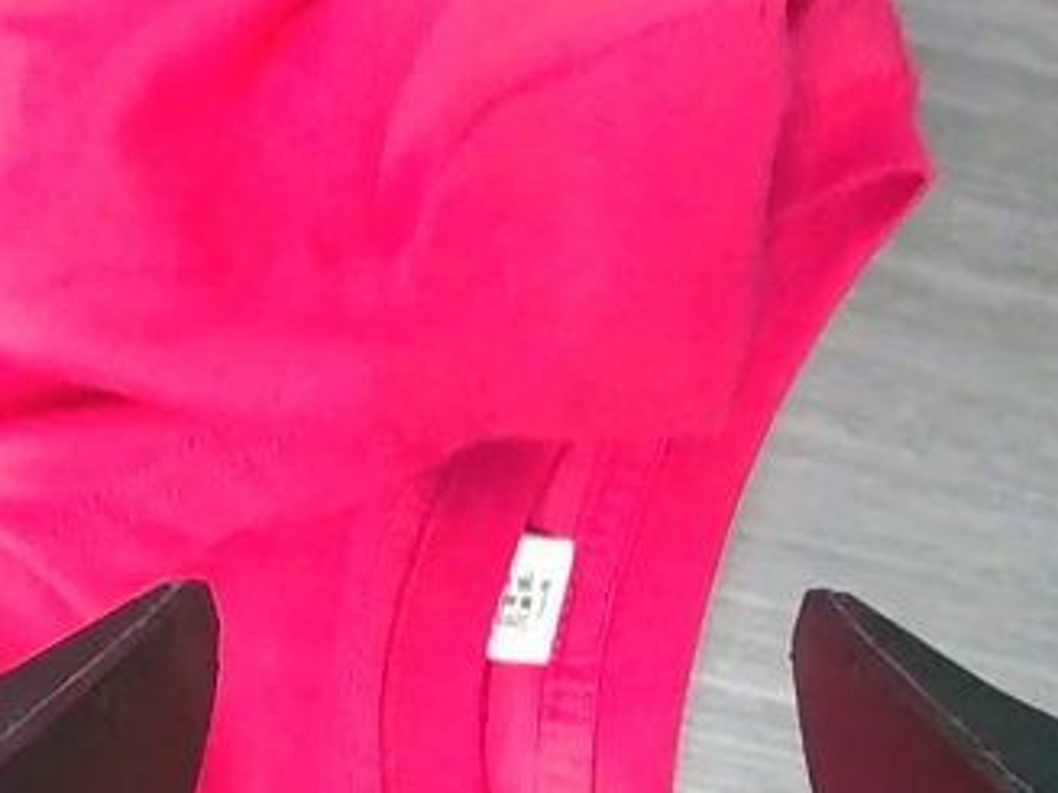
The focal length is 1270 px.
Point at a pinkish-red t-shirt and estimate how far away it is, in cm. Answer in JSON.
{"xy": [11, 234], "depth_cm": 24.5}
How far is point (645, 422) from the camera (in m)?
0.238
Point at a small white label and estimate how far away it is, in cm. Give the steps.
Position in the image: (529, 616)
Edges: (517, 661), (548, 538)
Size in pixels = √((548 - 517)² + (661 - 538)²) = 127 px
Real size ≈ 2.5 cm
Depth = focal length · real size / size in pixels = 1270 · 2.5 / 127 = 25.0 cm
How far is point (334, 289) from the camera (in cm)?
24.0
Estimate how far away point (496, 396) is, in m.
0.234
